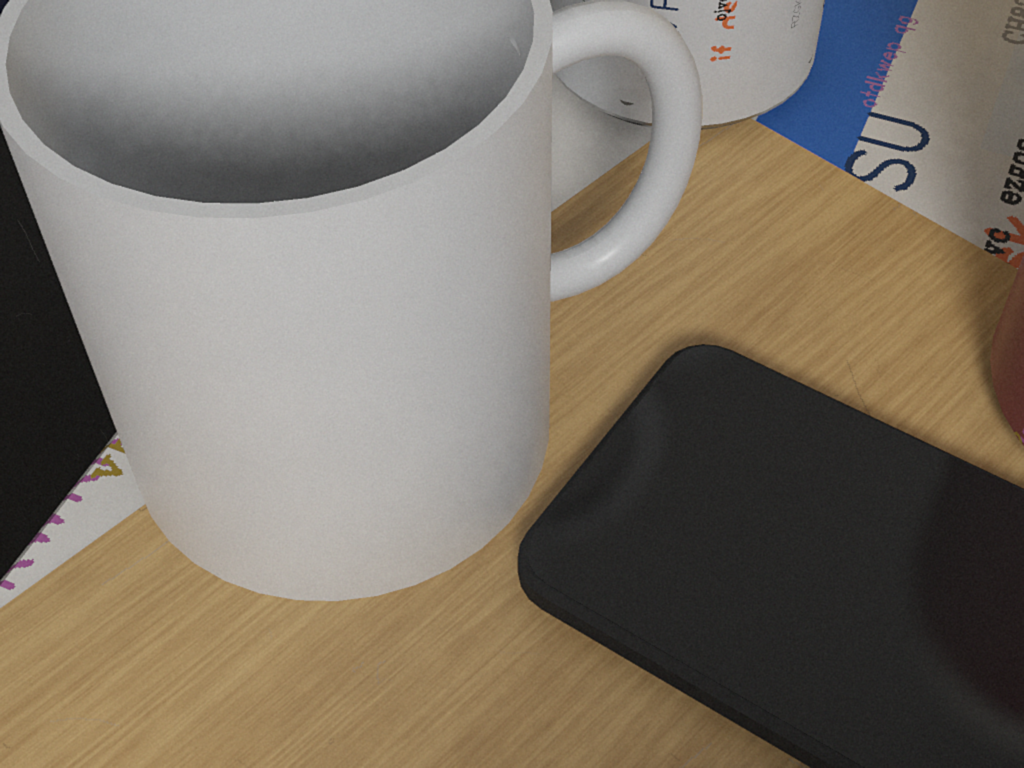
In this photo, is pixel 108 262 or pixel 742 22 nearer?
pixel 108 262

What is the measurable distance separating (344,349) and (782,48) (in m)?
0.178

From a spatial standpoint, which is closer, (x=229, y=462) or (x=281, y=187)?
(x=229, y=462)

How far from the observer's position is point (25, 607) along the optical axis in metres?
0.276

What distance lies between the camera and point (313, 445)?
9.32 inches

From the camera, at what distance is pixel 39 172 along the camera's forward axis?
0.677 feet

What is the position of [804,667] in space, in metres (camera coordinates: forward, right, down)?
(0.255, 0.054, 0.052)

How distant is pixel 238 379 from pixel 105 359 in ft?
0.102

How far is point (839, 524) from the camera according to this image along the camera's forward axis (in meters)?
0.275

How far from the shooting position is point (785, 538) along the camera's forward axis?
0.273m

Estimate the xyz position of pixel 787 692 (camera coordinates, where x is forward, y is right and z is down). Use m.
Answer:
(0.252, 0.050, 0.056)

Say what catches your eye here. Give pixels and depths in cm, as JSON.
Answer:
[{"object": "mug", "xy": [340, 314], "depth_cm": 21.4}]

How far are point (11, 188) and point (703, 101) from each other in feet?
1.826

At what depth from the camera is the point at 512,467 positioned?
0.275 m

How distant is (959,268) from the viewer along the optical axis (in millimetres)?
331

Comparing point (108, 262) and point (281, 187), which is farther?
point (281, 187)

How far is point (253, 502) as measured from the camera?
0.251 m

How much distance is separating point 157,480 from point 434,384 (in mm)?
63
